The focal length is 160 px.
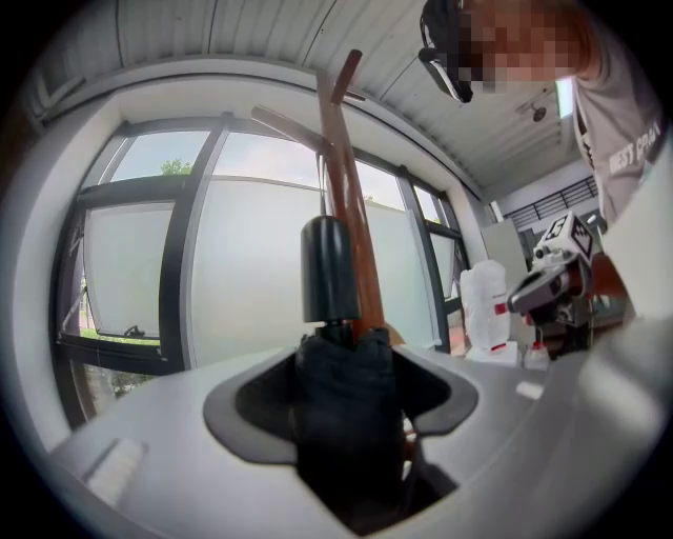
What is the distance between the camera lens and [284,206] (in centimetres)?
87.3

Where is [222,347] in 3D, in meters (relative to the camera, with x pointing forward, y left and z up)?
(0.582, 0.540, -0.357)

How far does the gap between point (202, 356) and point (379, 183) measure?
180.3cm

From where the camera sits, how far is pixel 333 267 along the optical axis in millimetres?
104

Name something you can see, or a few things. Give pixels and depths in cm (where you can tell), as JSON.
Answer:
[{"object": "bunched black canopy", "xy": [343, 411]}, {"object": "pole", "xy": [343, 178], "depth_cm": 12.7}]

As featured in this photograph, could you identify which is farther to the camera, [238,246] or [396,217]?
[396,217]

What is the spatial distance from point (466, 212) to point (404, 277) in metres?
1.520

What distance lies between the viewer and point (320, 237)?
0.108 metres

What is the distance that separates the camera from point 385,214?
1.266 metres

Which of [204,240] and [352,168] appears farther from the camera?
[204,240]

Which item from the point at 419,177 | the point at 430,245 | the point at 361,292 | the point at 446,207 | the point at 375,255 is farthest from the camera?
the point at 446,207

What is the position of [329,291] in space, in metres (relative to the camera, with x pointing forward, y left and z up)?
(0.100, 0.007, -0.014)

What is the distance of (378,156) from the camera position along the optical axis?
1374 mm

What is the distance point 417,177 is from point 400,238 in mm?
1068

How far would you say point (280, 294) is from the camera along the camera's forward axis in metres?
0.762

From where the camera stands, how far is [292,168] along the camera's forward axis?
99.8 cm

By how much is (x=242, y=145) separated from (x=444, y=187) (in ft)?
7.926

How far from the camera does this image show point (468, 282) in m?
0.739
